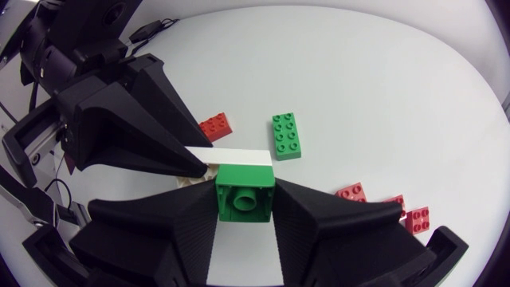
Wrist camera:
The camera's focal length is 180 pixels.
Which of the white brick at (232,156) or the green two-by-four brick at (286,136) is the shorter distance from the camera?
It looks like the white brick is nearer.
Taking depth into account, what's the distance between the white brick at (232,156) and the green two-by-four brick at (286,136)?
That's roughly 0.133 m.
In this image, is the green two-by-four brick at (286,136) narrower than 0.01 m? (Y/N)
N.
